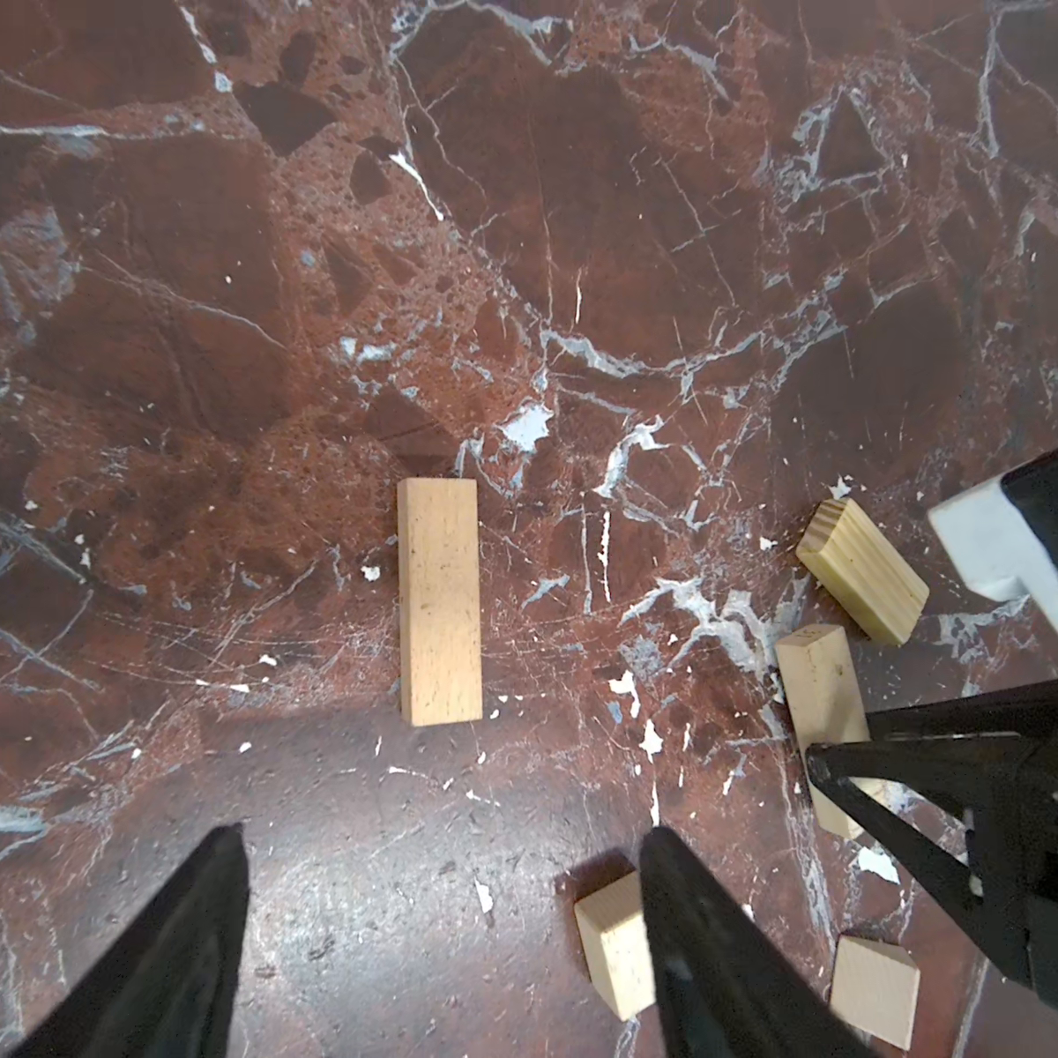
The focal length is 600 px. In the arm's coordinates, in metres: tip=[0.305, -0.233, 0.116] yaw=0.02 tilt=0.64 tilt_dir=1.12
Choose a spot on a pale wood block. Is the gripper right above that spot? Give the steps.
Pale wood block: at (438, 501)
Where the gripper would land: (339, 724)
Gap right in the image ≈ 0.029 m
Gap up in the image ≈ 0.068 m
Image right, in the arm's axes = (cos(yaw), sin(yaw)) = (cos(0.02), sin(0.02)) = (1.000, 0.020)
Image up, in the arm's axes = (-sin(yaw), cos(yaw)) = (-0.020, 1.000)
Move = gap right × image right + gap up × image up = 0.029 × (1.000, 0.020) + 0.068 × (-0.020, 1.000) = (0.028, 0.069) m
Goal = tip + move = (0.305, -0.233) + (0.028, 0.069) = (0.333, -0.164) m
Distance to move = √(0.028² + 0.069²) = 0.074 m
Lined up (within 0.02 m)? 0.074 ≥ 0.02, so no
